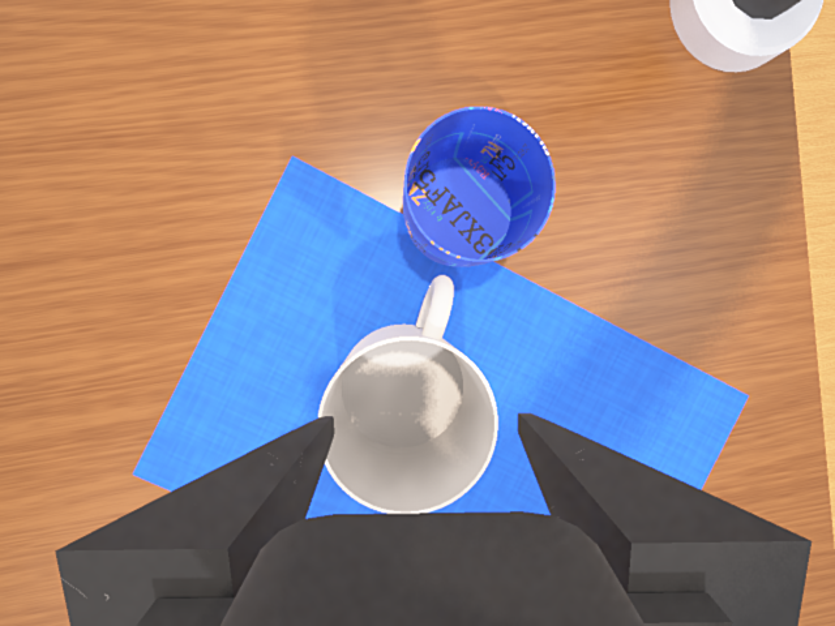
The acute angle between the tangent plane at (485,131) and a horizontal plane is 89 degrees.
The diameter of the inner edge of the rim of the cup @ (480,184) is 70 mm.
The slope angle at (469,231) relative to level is 0 degrees.
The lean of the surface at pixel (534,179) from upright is 1 degree.
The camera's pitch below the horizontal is 85 degrees.
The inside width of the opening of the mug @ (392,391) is 78 mm.
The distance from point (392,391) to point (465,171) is 146 mm.
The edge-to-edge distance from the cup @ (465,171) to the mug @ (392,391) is 8 mm.
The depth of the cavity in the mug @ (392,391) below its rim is 74 mm.
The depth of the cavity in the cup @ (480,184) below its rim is 58 mm.
